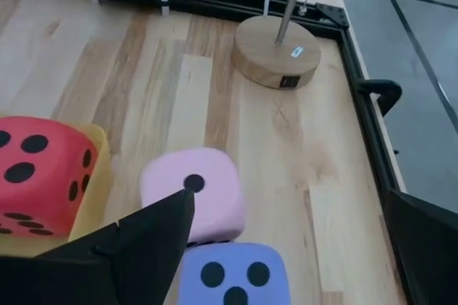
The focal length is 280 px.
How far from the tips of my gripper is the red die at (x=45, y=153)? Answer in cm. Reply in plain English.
From the fingertips, the distance to the red die at (x=45, y=153) comes to 20.5 centimeters.
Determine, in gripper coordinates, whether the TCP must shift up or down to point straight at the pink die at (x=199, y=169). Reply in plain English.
In the end effector's frame, pointing straight at the pink die at (x=199, y=169) requires the gripper to move down.
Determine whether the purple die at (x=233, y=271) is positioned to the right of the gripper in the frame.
No
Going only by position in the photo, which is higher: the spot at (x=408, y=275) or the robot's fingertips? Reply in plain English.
In the photo, the robot's fingertips appear higher than the spot at (x=408, y=275).
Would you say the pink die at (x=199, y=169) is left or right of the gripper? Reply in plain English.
The side of the gripper that the pink die at (x=199, y=169) is on is the left.
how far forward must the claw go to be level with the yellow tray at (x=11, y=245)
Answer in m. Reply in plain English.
Ignoring sideways offset, the yellow tray at (x=11, y=245) is ahead of the fingertips along the gripper's pointing direction by 0.100 meters.
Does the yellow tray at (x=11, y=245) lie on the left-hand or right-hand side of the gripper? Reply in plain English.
Compared with the jaws, the yellow tray at (x=11, y=245) is off to the left.
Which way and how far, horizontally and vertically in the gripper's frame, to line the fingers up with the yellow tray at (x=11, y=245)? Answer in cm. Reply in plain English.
In the gripper frame, pointing the fingers straight at the yellow tray at (x=11, y=245) calls for a shift of 23.4 centimeters to the left and 10.5 centimeters down.
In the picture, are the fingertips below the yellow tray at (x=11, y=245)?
No.
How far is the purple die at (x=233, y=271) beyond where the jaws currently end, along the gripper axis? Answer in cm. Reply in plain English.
Moving straight along its axis, the tool tip reaches the level of the purple die at (x=233, y=271) after 5.8 centimeters.
